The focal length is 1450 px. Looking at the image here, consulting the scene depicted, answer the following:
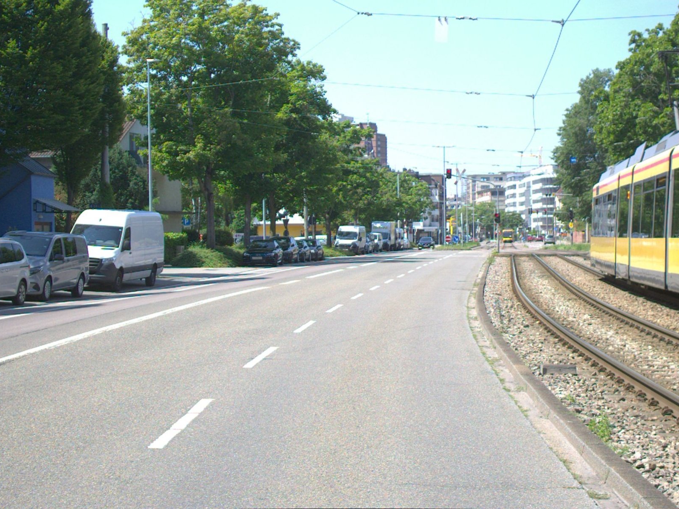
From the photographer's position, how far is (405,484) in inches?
345

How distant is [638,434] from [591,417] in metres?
0.73

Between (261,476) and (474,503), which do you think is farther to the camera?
(261,476)

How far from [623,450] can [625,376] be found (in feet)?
17.6

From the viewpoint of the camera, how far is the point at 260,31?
7617cm

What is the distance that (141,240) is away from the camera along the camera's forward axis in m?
48.2

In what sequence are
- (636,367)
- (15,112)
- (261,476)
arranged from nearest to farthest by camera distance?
(261,476) → (636,367) → (15,112)

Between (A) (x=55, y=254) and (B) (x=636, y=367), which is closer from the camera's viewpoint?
(B) (x=636, y=367)

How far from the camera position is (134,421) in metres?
11.6

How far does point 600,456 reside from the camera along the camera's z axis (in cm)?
956

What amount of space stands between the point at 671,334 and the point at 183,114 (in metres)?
57.9

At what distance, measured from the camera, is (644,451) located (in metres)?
10.0

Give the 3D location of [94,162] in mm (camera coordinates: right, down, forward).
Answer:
(-10408, -3881, 61750)

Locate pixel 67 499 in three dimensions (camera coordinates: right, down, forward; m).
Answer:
(-1.55, 1.39, 8.28)

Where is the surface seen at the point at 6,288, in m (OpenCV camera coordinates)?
(-8.16, 0.82, 35.65)

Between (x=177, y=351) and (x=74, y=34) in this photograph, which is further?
(x=74, y=34)

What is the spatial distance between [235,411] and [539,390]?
9.84 ft

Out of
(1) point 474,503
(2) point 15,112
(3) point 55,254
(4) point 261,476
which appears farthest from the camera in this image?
(2) point 15,112

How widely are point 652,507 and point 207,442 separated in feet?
12.2

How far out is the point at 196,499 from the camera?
830 cm

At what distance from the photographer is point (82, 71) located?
50.0 meters

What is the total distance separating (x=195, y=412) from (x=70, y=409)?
1087 millimetres

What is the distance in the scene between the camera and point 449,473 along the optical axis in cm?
920
